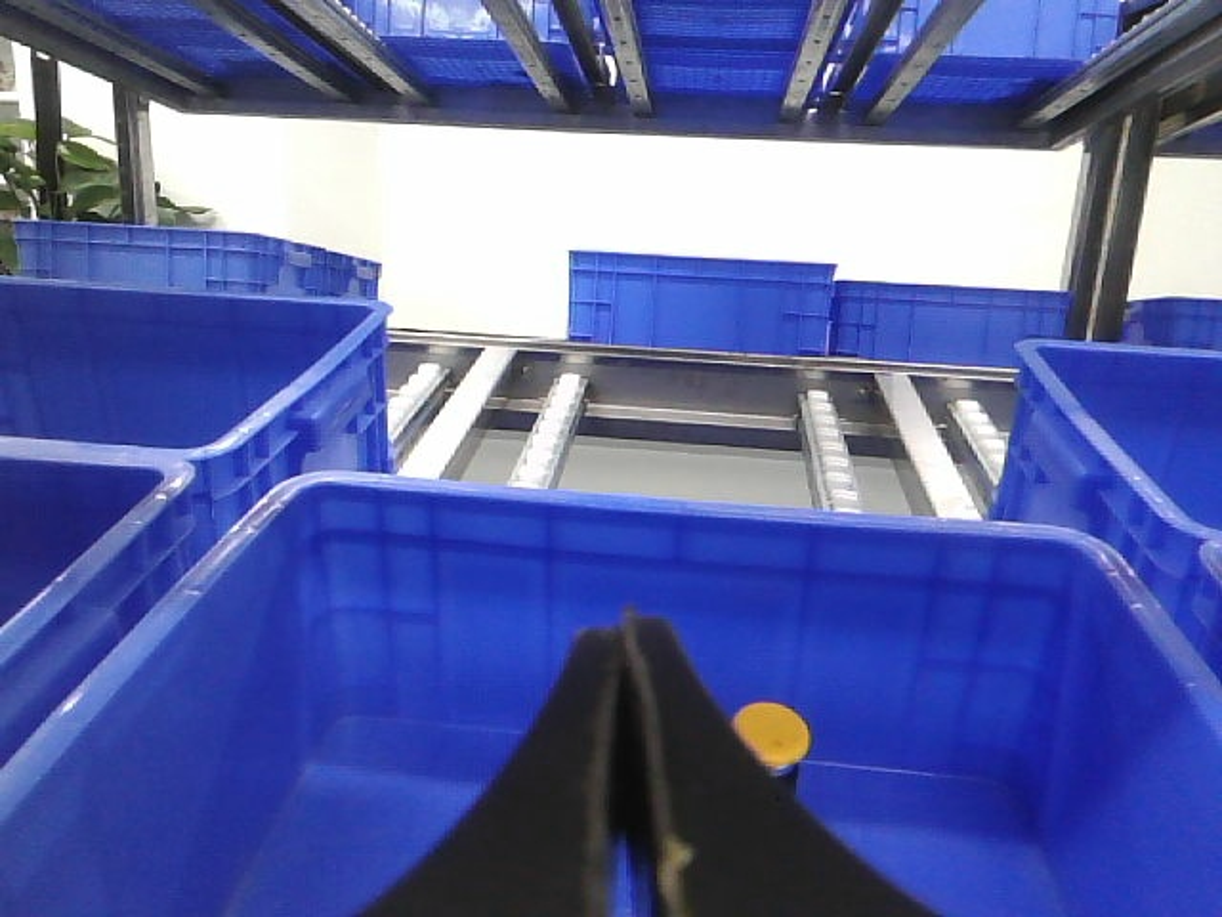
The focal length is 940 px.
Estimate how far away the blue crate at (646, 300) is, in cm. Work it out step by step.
True size ≈ 41.9 cm
Edge pixels: (570, 296), (829, 310)
Size in the image = √((829 − 570)² + (310 − 296)²) = 259 px
Distance = focal length × true size / size in the image = 940 × 41.9 / 259 = 152.1 cm
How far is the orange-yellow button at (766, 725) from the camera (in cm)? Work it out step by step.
True size ≈ 3.7 cm
Edge pixels: (747, 706), (801, 760)
Size in the image = √((801 − 747)² + (760 − 706)²) = 76 px
Distance = focal length × true size / size in the image = 940 × 3.7 / 76 = 45.8 cm
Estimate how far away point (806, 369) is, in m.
1.156
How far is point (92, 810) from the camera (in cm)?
33.9
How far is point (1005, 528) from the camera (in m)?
0.485
